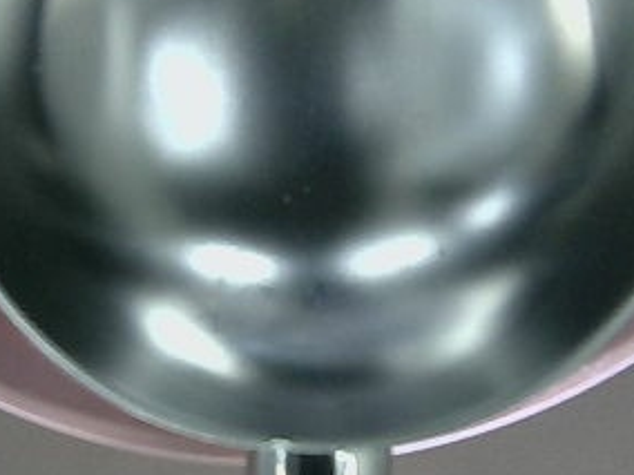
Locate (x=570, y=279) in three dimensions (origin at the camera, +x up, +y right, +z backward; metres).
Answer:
(-0.005, 0.030, -0.125)

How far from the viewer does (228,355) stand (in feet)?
0.393

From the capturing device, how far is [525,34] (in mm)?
122

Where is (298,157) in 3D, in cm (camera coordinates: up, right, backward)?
(0.9, -0.2, -11.9)

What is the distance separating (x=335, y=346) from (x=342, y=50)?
0.034 m

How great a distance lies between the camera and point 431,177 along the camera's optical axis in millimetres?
121

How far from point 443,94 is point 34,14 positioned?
0.161 feet

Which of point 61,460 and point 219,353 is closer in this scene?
point 219,353

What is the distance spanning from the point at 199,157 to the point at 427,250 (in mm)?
29

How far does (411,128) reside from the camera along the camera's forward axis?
12.0 centimetres

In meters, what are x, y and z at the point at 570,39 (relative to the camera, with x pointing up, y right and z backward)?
(0.023, 0.029, -0.124)

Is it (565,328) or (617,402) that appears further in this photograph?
(617,402)

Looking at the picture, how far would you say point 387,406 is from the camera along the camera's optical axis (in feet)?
0.390

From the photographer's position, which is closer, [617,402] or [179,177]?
[179,177]

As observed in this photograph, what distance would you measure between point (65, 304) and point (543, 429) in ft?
0.528

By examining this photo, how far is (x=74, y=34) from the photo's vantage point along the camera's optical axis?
0.394 feet

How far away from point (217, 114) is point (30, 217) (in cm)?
2.6

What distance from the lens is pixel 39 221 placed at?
12.2 centimetres

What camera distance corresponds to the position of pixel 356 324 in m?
0.120

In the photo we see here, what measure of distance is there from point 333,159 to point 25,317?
0.041 m

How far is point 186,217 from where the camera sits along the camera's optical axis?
0.120 m
